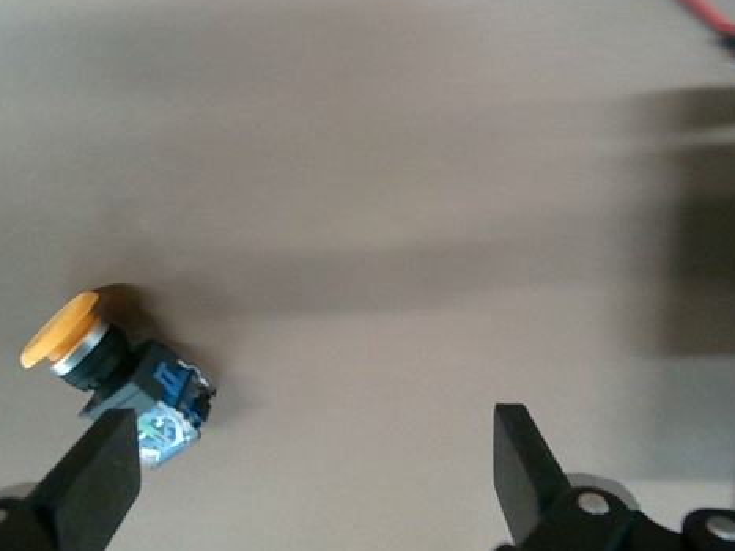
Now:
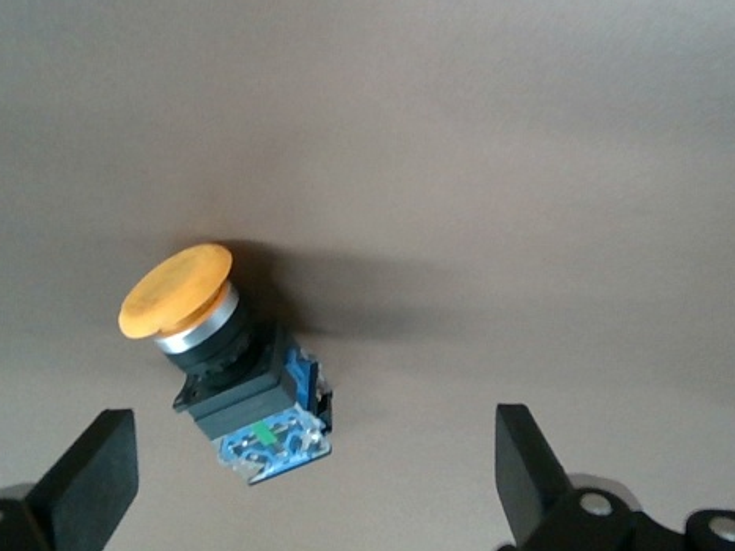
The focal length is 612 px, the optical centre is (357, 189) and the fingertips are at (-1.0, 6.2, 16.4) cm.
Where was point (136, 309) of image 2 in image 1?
[29, 347]
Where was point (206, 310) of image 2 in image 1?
[78, 341]
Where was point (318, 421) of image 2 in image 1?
[184, 413]
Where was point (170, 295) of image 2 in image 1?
[47, 333]
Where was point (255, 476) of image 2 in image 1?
[150, 461]
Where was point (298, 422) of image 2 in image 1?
[166, 416]
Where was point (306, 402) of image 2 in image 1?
[174, 400]
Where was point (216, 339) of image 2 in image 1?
[88, 361]
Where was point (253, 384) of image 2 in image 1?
[124, 391]
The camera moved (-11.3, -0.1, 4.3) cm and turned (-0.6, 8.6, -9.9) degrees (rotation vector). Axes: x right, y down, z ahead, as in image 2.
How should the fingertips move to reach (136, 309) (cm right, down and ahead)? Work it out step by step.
Match in image 1: (29, 347)
Lens distortion: small
Without the rotation = (29, 347) rotated by (0.6, -8.6, 9.9) degrees = (-125, 283)
Parallax in x = -125 − 136 = -261 px
Pixels from centre = -125 − 357 = -482 px
Depth = (focal length × move right − pixels from centre × move ahead) ÷ parallax = (612 × (-11.3) − (-482) × 4.3) ÷ (-261) = (-6915.6 − (-2072.6)) ÷ (-261) = -4843 ÷ (-261) = 18.6 cm
Right of the camera = (x − centre x) × depth ÷ focal length = (136 − 357) × 18.6 ÷ 612 = -6.7 cm
Down from the camera = (y − centre y) × depth ÷ focal length = (309 − 189) × 18.6 ÷ 612 = 3.6 cm
Offset = (right, down, depth) − fingertips = (-6.7, 3.6, 18.6) − (-1.0, 6.2, 16.4) = (-5.7, -2.6, 2.2) cm
Between the fingers? no
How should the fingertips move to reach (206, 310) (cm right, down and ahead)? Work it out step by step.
Match in image 1: (78, 341)
Lens distortion: small
Without the rotation = (78, 341) rotated by (0.6, -8.6, 9.9) degrees = (-65, 285)
Parallax in x = -65 − 206 = -271 px
Pixels from centre = -65 − 357 = -422 px
Depth = (focal length × move right − pixels from centre × move ahead) ÷ parallax = (612 × (-11.3) − (-422) × 4.3) ÷ (-271) = (-6915.6 − (-1814.6)) ÷ (-271) = -5101 ÷ (-271) = 18.8 cm
Right of the camera = (x − centre x) × depth ÷ focal length = (206 − 357) × 18.8 ÷ 612 = -4.6 cm
Down from the camera = (y − centre y) × depth ÷ focal length = (310 − 189) × 18.8 ÷ 612 = 3.7 cm
Offset = (right, down, depth) − fingertips = (-4.6, 3.7, 18.8) − (-1.0, 6.2, 16.4) = (-3.6, -2.5, 2.4) cm
Between the fingers? no
